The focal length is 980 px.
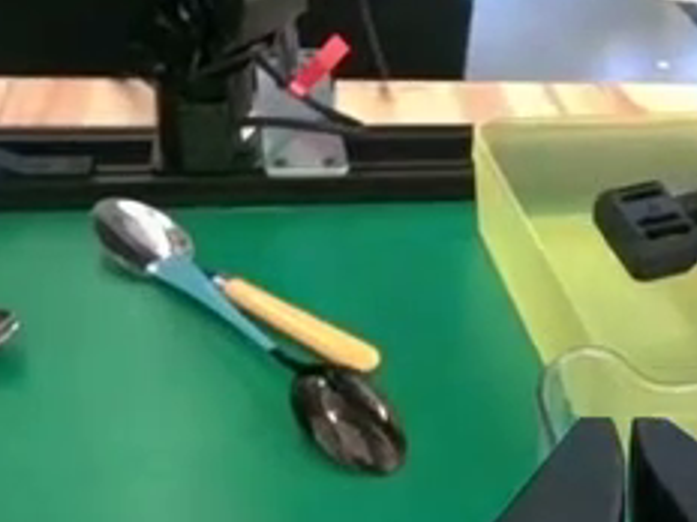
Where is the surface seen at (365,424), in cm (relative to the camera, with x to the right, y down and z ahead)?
(0.9, 7.7, 46.2)

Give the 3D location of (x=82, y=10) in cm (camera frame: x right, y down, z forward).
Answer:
(-38.5, -37.5, 158.9)

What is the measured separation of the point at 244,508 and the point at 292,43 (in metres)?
0.330

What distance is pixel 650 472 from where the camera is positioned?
0.282 feet

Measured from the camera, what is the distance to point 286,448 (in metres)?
0.462

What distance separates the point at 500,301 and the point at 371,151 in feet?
0.539

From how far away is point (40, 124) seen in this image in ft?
2.374

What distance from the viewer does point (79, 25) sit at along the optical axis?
5.239 feet

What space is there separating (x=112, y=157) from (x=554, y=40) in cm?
257.0

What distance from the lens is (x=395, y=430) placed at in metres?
0.460

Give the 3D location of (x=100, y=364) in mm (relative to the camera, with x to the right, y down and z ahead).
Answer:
(-118, 52, 514)

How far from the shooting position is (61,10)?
158.9cm

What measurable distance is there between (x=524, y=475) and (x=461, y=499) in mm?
33

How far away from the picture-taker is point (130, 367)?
0.511m

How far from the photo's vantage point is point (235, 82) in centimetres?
60.3

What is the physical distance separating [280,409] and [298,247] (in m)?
0.142

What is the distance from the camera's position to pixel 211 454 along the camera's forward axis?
1.508 ft
